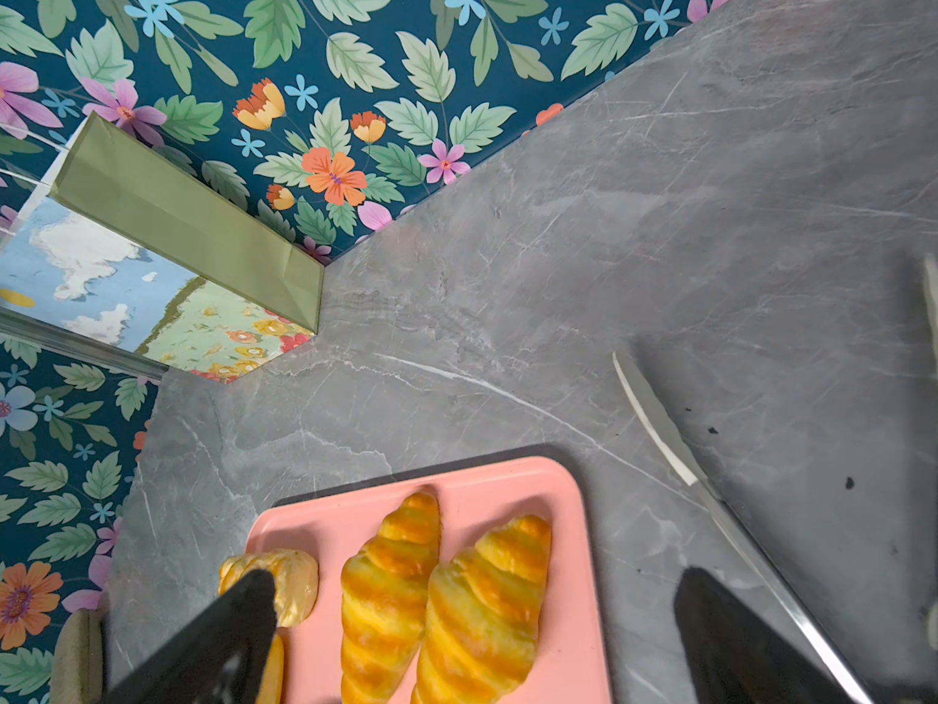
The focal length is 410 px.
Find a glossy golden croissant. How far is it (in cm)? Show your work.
Pixel: (476, 660)
Opposite edges: (426, 617), (538, 634)
Apparent span = sqrt((538 - 426)^2 + (634 - 617)^2) = 113 px
Physical span: about 6.9 cm
Depth = focal length * physical span / apparent span = 410 * 6.9 / 113 = 25.0 cm
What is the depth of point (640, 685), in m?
0.084
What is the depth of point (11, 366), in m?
0.671
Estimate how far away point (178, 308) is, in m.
0.474
